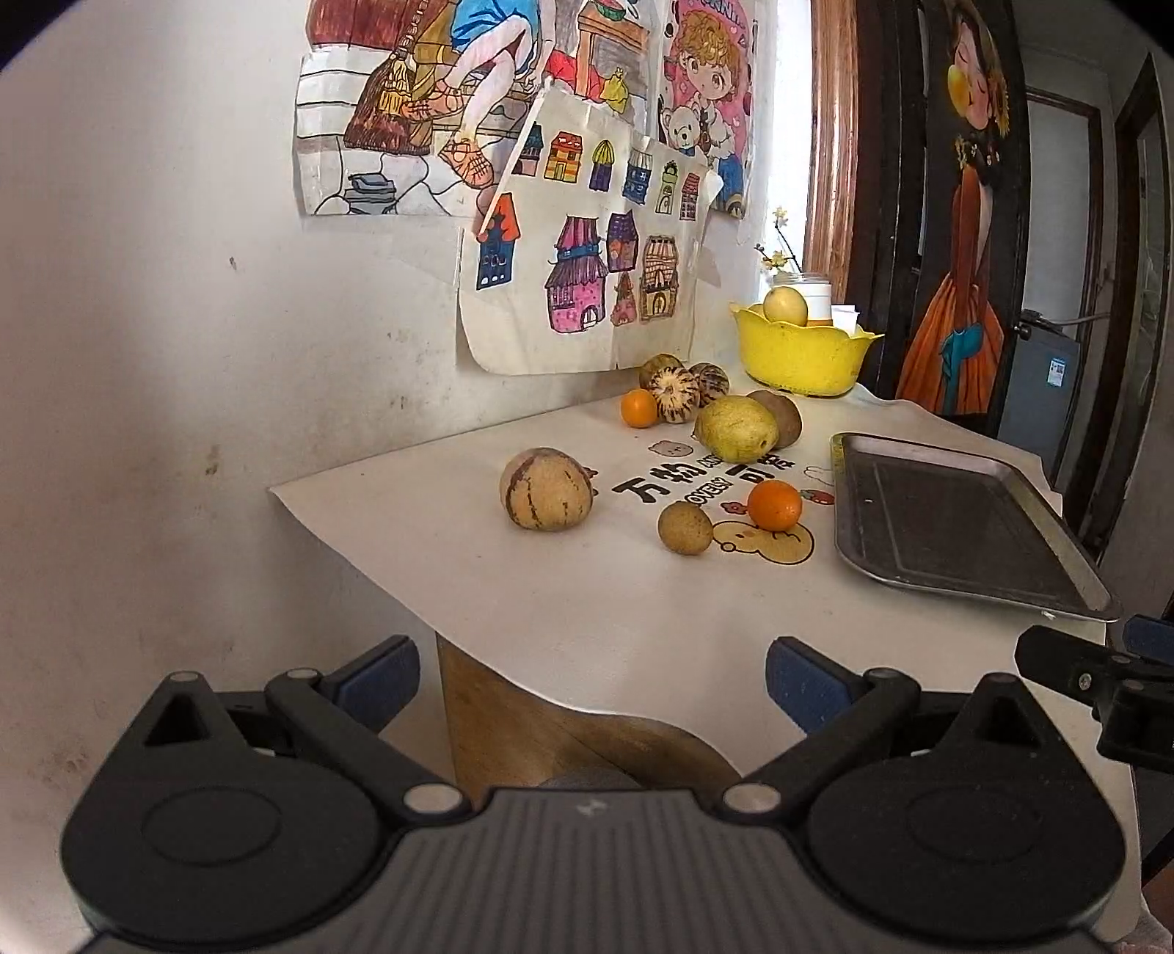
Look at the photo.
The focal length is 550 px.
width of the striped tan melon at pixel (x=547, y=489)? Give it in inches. around 2in
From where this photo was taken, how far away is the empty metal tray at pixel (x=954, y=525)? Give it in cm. around 34cm
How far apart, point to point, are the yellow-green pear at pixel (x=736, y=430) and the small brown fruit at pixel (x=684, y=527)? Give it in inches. around 6in
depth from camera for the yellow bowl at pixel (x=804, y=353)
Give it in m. around 0.62m
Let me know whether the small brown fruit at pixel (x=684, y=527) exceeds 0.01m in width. yes
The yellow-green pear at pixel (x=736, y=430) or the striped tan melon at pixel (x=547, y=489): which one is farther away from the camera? the yellow-green pear
